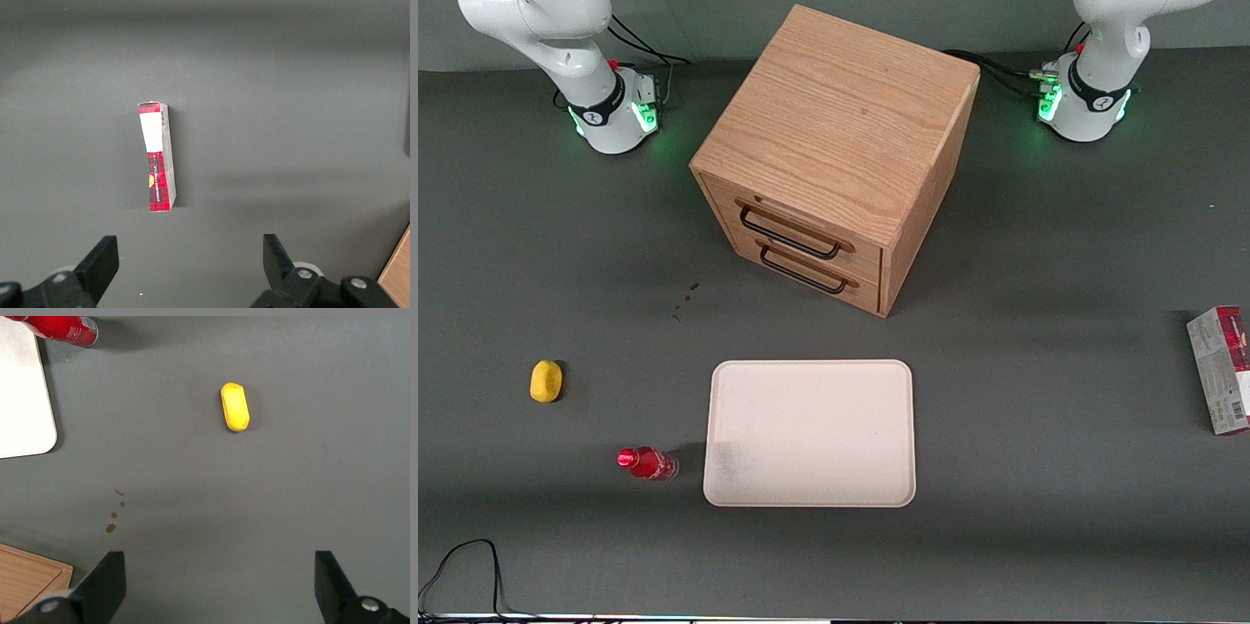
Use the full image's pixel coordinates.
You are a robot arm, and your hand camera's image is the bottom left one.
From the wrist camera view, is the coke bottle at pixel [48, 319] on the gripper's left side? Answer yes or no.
yes
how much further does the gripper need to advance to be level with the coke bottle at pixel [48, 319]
around 0.291 meters
